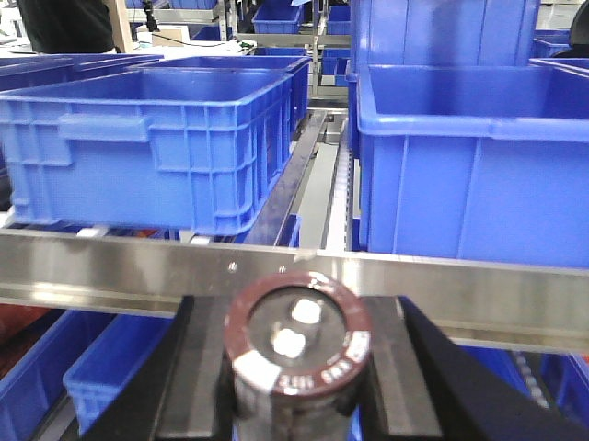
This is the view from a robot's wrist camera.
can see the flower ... No.
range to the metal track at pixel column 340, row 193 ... 70.7 cm.
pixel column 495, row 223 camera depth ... 46.4 cm.
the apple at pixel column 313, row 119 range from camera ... Can't see any apple.
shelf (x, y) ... column 479, row 289
